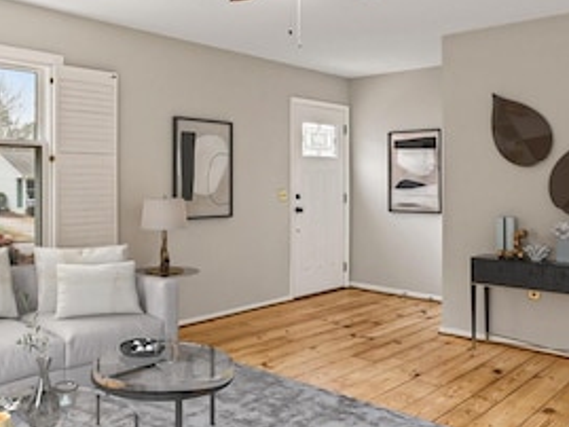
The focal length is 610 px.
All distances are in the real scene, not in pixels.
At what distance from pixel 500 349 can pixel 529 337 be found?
26cm

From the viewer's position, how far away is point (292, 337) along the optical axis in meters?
5.28

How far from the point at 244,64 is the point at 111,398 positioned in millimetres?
4050

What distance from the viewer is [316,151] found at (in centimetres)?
706

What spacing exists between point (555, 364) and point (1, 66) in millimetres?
4528

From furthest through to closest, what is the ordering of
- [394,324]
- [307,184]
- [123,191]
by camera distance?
[307,184]
[394,324]
[123,191]

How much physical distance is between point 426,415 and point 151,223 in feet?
7.61

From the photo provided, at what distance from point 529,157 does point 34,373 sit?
3927mm

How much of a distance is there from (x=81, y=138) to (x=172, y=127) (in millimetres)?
979

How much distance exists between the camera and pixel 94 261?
4.08 meters

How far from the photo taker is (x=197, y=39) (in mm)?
5331

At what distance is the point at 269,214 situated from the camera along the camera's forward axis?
6.40m

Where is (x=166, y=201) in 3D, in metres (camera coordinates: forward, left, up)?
(4.65, 0.94, 0.10)

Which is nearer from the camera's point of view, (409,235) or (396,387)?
(396,387)

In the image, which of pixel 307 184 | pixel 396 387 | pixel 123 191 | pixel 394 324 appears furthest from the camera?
pixel 307 184

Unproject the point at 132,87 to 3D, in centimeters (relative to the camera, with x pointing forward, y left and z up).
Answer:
(494, 129, 106)

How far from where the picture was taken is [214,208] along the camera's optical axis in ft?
18.8

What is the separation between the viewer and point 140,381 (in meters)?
2.87

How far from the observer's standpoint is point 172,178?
210 inches

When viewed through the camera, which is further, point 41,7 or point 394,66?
point 394,66

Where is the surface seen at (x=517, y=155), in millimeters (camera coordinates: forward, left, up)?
(5053, -1814, 481)

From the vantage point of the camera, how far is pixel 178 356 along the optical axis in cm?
327

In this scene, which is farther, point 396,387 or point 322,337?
point 322,337
